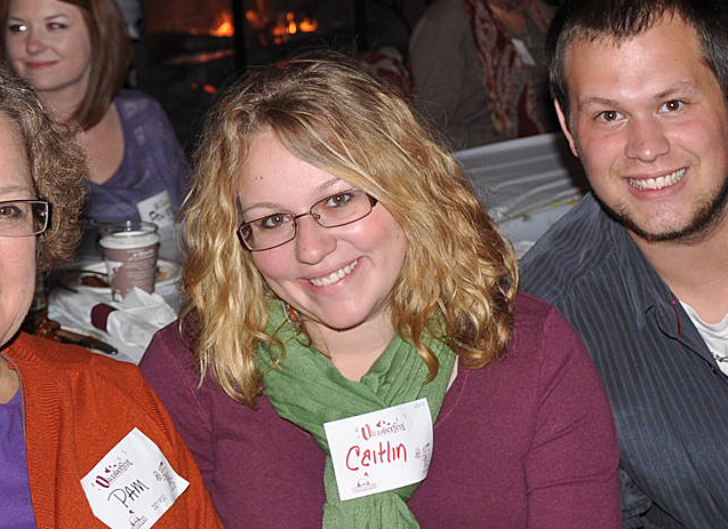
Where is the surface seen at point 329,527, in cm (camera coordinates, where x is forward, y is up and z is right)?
(161, -36, -5)

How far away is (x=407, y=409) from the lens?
160cm

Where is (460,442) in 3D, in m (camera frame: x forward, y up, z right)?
(1.63, -0.24, 0.13)

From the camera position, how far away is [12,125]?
144 centimetres

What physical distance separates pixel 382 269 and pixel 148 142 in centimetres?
200

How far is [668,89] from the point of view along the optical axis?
1785 millimetres

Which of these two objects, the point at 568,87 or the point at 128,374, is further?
the point at 568,87

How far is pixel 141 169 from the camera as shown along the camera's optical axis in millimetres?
3398

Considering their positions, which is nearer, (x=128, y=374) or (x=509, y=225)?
(x=128, y=374)

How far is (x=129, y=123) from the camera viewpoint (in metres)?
3.45

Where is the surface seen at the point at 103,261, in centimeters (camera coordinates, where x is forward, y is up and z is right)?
(263, 1, -59)

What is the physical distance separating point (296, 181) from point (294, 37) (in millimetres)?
3739

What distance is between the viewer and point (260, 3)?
16.5 feet

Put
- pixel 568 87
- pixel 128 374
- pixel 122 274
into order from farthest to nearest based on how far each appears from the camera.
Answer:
1. pixel 122 274
2. pixel 568 87
3. pixel 128 374

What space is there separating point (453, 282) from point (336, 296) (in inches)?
6.8

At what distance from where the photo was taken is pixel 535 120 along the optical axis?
4.45 meters

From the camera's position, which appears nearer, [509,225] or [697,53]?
[697,53]

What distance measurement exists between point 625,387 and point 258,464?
0.63 m

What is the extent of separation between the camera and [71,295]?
95.9 inches

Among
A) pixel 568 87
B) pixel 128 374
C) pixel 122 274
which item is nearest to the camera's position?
pixel 128 374

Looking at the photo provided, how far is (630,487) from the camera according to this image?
1.98 meters

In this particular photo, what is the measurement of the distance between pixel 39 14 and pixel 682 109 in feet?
6.82

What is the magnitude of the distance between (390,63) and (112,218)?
141cm
